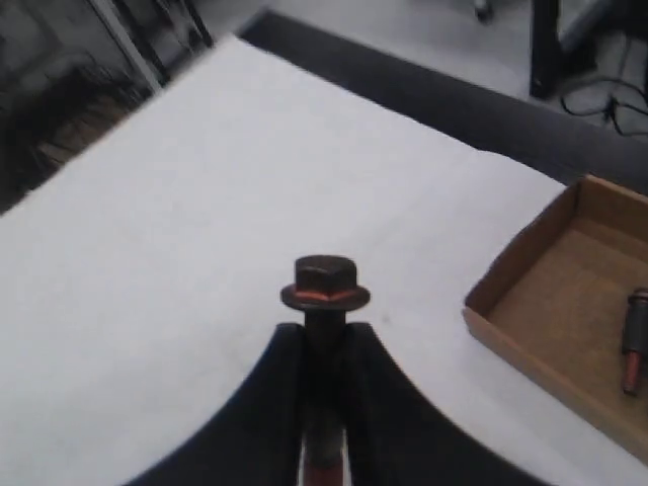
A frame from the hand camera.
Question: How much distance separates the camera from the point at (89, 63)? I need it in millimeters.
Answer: Approximately 1977 millimeters.

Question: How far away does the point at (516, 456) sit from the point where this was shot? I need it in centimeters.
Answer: Approximately 31.9 centimeters.

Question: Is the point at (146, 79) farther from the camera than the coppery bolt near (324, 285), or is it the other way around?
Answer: The point at (146, 79).

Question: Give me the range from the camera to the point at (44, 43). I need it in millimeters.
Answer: Approximately 2436 millimeters.

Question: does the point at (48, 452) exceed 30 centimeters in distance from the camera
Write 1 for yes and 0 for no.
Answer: 1

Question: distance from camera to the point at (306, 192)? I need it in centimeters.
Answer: Approximately 49.6 centimeters.

